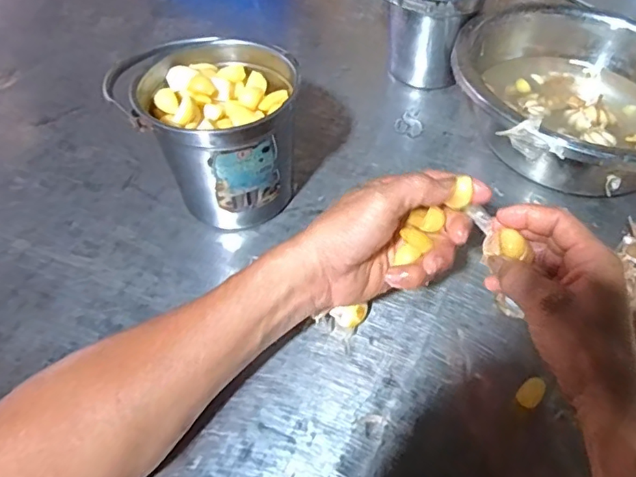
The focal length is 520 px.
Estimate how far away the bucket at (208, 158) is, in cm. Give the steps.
Opposite edges: (102, 91), (298, 91)
Actual size ~ 18.5 cm
Size in the image = 298 - 102 = 196 px
Depth = focal length * actual size / size in the image = 520 * 18.5 / 196 = 49.1 cm
